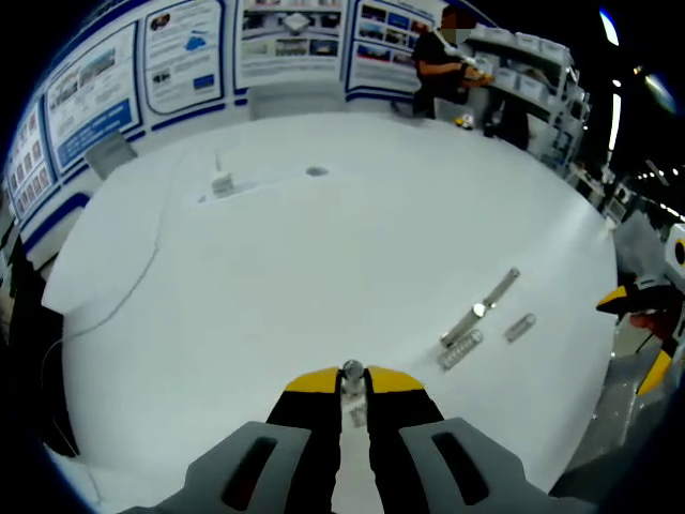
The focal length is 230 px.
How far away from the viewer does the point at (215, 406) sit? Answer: 13.4 centimetres.
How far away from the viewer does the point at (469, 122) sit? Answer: 101.0 centimetres.
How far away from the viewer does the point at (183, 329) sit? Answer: 17.3 centimetres.
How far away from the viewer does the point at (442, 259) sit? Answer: 26.6 centimetres.
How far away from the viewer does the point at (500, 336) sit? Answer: 19.6 centimetres.
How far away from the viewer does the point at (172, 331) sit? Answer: 16.9 centimetres.
